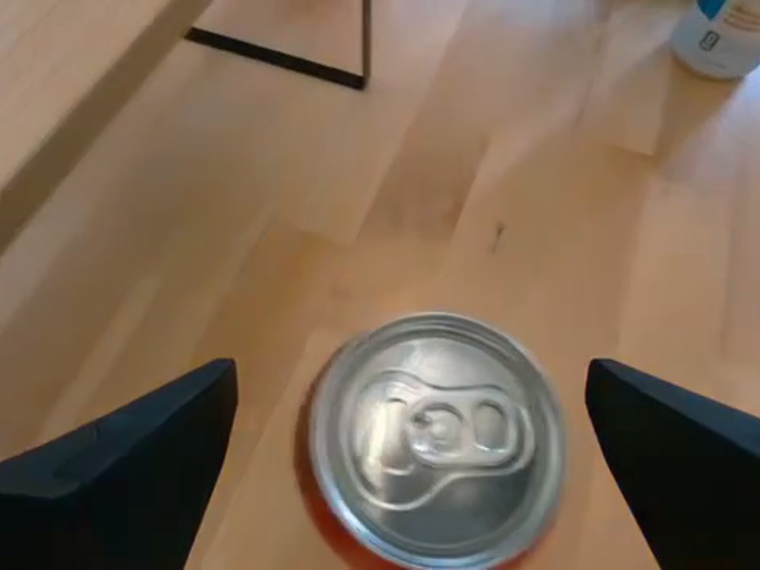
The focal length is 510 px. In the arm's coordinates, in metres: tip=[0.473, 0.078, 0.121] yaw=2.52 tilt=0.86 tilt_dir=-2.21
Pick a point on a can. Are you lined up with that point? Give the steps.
Can: at (436, 436)
Spot straight below the gripper: (382, 478)
Offset right in the image ≈ 0.024 m
Offset up in the image ≈ 0.017 m
Image right, in the arm's axes = (cos(yaw), sin(yaw)) = (cos(2.52), sin(2.52)) = (-0.813, 0.582)
Image up, in the arm's axes = (-sin(yaw), cos(yaw)) = (-0.582, -0.813)
Move = offset right × image right + offset up × image up = 0.024 × (-0.813, 0.582) + 0.017 × (-0.582, -0.813) = (-0.029, 0.000) m
New position = tip + move = (0.473, 0.078) + (-0.029, 0.000) = (0.444, 0.078) m
Length of the move = √((-0.029)² + 0.000²) = 0.029 m
Lined up (within 0.02 m)? 0.029 ≥ 0.02, so no
